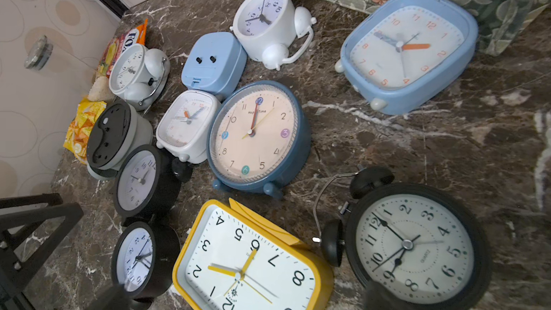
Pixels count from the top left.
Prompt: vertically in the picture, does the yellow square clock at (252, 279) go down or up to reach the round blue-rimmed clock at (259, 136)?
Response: up

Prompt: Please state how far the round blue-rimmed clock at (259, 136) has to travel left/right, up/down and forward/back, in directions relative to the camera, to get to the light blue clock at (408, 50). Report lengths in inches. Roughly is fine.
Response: 5 inches to the right / 3 inches up / 2 inches back

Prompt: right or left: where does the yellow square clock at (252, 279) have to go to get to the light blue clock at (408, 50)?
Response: right

